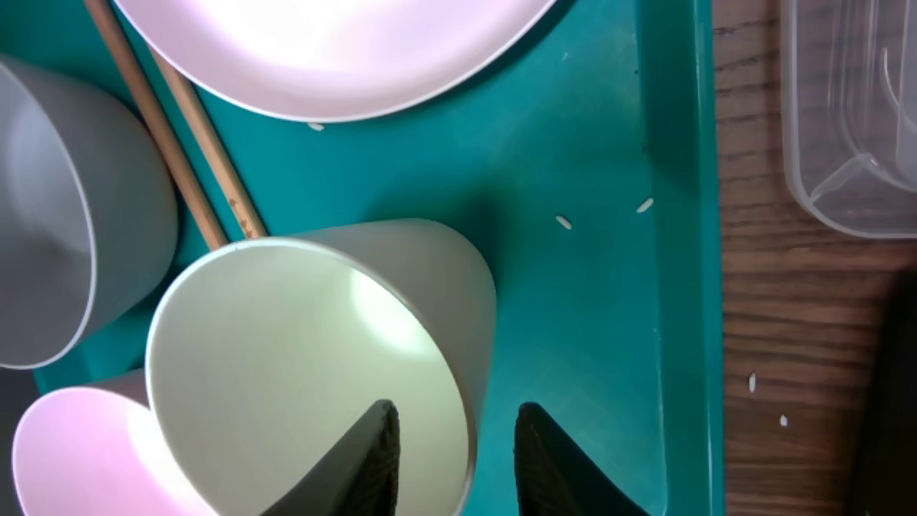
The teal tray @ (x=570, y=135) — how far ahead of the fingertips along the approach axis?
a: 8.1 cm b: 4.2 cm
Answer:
a
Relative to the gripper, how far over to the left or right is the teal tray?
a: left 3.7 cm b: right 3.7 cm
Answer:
b
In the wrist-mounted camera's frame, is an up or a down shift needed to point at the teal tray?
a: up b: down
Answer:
a
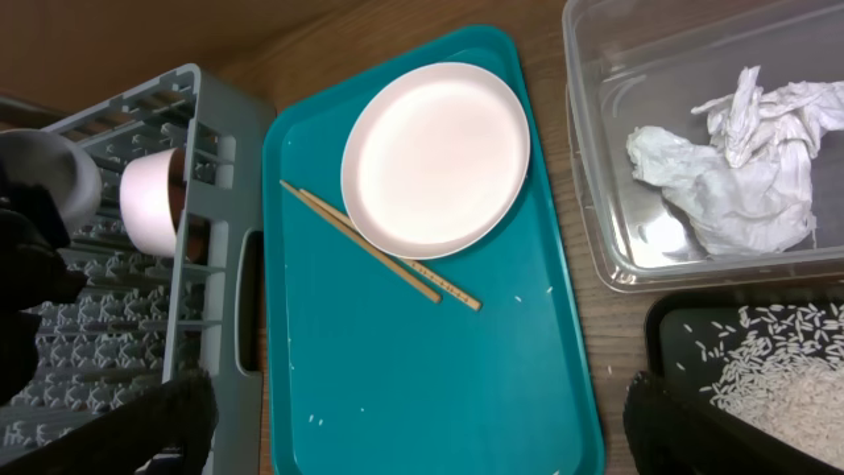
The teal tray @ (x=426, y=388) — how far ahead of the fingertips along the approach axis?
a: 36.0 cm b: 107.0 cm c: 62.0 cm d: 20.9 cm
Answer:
d
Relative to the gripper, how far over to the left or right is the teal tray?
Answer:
Right 0.6 cm
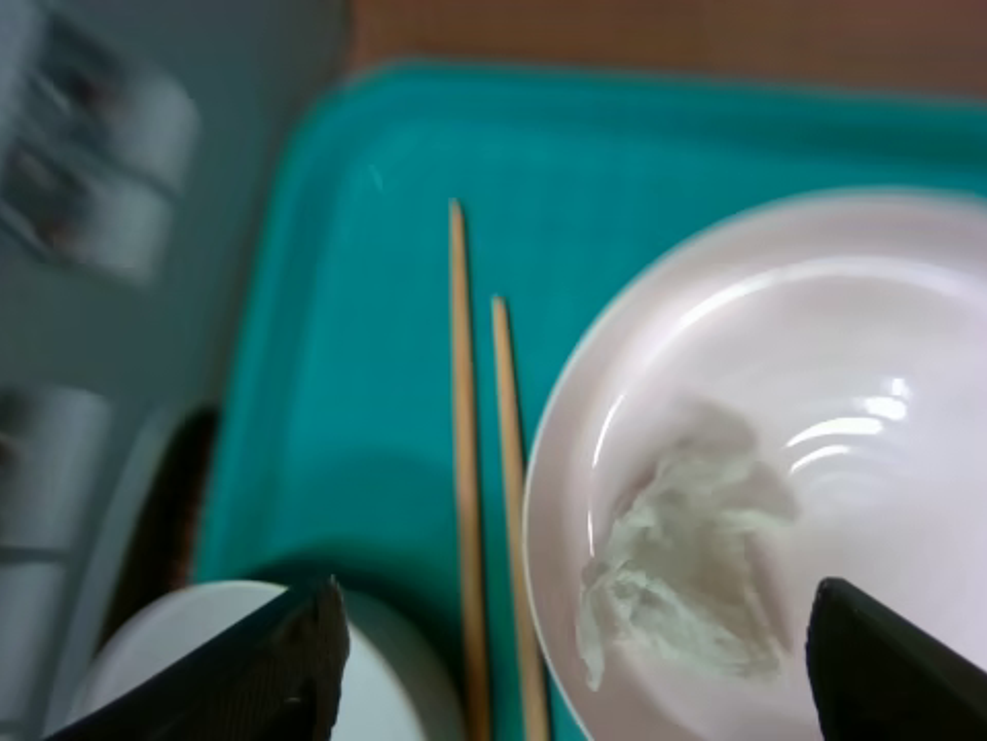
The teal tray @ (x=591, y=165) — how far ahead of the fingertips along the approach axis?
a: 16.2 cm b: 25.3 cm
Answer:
a
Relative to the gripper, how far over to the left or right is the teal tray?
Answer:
Right 0.5 cm
